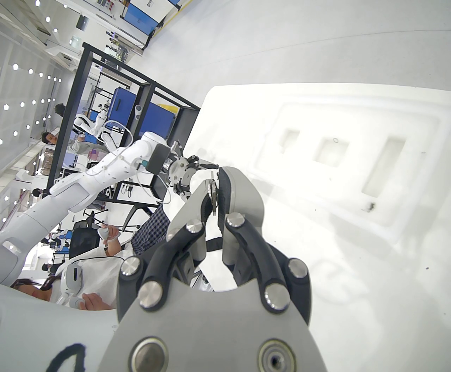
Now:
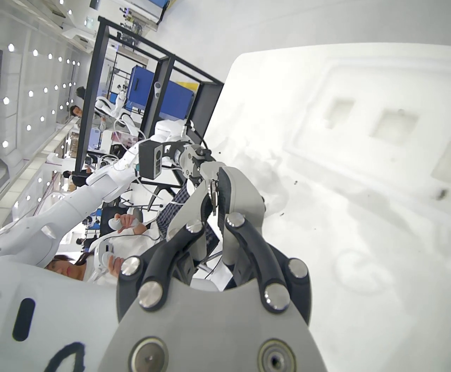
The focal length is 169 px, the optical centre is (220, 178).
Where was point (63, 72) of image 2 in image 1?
[43, 87]
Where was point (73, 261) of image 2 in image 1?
[38, 286]
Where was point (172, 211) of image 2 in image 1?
[148, 231]
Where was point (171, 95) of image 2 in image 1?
[151, 117]
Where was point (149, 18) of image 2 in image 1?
[135, 43]
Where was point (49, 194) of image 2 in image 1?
[15, 214]
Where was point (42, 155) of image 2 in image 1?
[12, 172]
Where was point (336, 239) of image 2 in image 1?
[292, 249]
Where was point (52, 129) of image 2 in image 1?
[25, 144]
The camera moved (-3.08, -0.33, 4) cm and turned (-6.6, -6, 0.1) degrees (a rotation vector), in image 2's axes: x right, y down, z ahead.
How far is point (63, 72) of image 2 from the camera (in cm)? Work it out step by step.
Match in image 1: (43, 87)
Lens distortion: too large to triangulate
Estimated depth ≈ 464.9 cm
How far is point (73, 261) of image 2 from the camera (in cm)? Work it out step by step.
Match in image 1: (38, 286)
Lens distortion: too large to triangulate
Estimated depth ≈ 85.5 cm
